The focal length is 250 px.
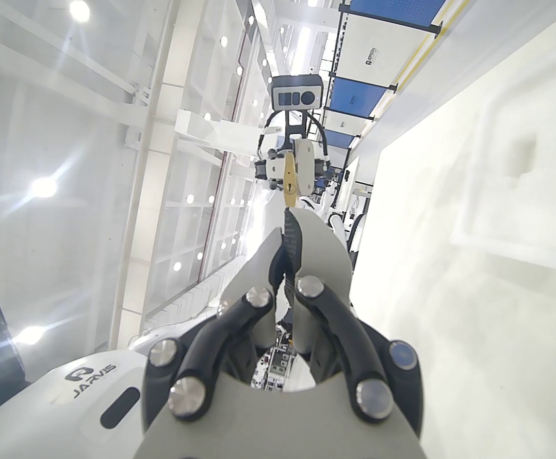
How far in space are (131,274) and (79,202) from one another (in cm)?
129.4

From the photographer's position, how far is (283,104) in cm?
32.1

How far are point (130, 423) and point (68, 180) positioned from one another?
345.9cm

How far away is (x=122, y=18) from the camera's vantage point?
2.883m

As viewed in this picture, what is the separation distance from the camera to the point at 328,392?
0.199 feet

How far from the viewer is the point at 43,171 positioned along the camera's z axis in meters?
2.570

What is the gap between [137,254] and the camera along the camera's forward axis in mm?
3747

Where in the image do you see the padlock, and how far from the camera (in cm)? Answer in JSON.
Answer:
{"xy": [290, 174], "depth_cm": 23.1}

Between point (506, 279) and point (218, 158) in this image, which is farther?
point (218, 158)

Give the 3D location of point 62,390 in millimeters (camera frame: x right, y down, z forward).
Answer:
(-290, 216, 313)

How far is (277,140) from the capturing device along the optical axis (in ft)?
1.183

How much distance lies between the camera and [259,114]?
634.8cm

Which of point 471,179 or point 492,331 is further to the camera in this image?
point 471,179

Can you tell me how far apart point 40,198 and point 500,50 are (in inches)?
166.70

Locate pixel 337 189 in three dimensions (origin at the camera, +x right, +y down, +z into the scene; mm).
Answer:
(790, -524, 3208)

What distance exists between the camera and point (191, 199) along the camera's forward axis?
4946mm

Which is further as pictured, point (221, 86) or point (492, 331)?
point (221, 86)

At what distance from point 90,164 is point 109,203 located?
1.934 feet
